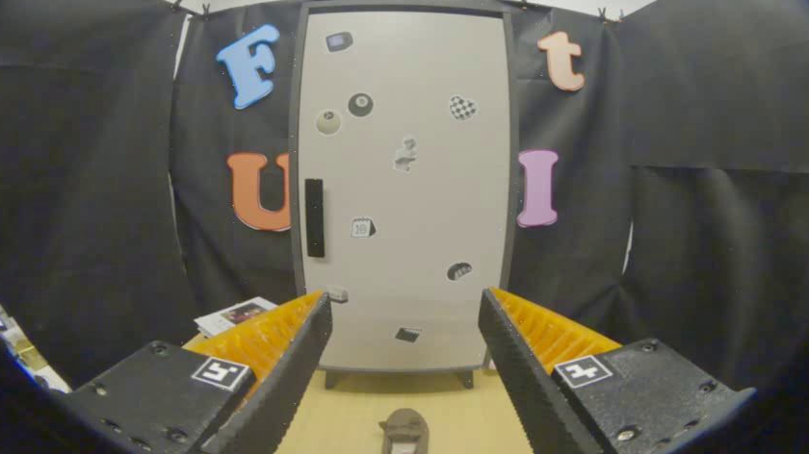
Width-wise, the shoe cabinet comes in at 36 centimetres.
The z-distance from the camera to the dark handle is 52 centimetres.
